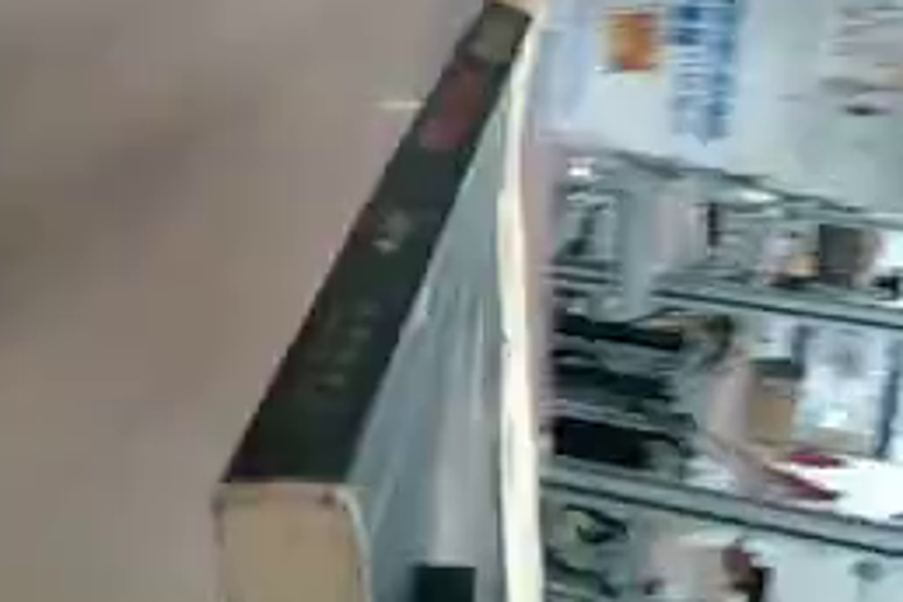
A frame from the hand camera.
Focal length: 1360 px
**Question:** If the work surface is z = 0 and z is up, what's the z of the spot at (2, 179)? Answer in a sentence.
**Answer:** It's 0.0 cm up.

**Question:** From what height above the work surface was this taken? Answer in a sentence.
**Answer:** The camera is at 39.4 cm.

